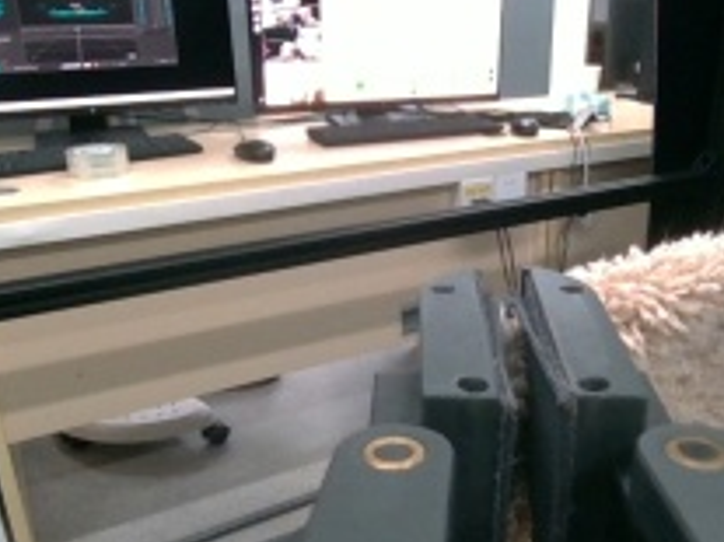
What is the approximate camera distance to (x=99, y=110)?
162.1cm

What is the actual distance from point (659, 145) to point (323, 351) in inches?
31.24

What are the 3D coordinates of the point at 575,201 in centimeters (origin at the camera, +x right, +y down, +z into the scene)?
(37.3, -12.2, 130.4)

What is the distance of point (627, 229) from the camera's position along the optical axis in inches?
71.21

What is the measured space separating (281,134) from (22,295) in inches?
34.82

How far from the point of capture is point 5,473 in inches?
52.90

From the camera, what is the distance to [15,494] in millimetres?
1363

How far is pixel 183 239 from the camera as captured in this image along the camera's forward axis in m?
1.343

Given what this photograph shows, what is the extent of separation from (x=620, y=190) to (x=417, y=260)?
46.1 cm

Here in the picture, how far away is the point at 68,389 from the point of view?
1.369m

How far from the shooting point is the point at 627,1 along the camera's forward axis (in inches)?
93.33

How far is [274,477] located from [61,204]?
81.9 centimetres

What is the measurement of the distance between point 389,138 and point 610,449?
162.5 centimetres

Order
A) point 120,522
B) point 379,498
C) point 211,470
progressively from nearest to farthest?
point 379,498, point 120,522, point 211,470

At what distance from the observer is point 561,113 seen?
186.2 cm

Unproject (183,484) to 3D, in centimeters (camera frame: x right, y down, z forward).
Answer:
(-40.2, 48.6, 175.2)

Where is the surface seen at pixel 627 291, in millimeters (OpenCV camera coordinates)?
(48, 4, 134)

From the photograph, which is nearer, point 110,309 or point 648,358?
point 648,358

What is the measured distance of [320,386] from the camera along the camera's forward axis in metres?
2.161

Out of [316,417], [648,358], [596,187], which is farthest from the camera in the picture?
[316,417]

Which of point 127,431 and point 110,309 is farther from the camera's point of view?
point 127,431

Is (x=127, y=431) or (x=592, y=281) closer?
(x=592, y=281)

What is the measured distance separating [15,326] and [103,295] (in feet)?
1.284
